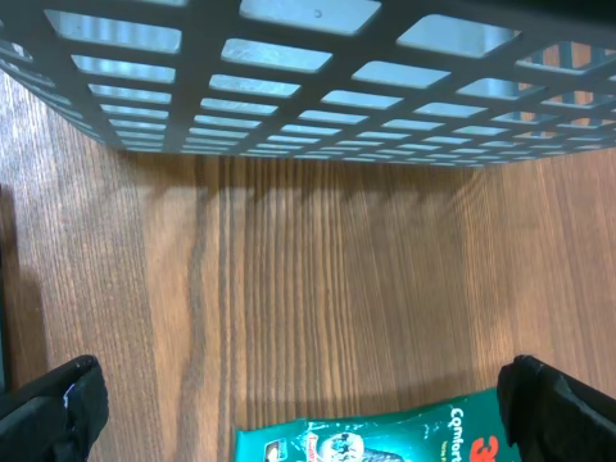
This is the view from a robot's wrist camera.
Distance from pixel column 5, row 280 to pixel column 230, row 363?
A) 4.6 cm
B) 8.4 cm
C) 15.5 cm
C) 15.5 cm

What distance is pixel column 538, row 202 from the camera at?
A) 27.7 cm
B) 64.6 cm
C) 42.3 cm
C) 42.3 cm

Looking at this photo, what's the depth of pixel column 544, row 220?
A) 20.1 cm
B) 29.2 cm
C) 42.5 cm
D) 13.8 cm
C) 42.5 cm

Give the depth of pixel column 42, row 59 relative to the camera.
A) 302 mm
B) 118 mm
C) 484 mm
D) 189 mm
B) 118 mm

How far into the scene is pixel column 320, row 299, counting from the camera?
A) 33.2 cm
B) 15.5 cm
A) 33.2 cm

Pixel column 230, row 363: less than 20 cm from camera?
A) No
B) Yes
A) No

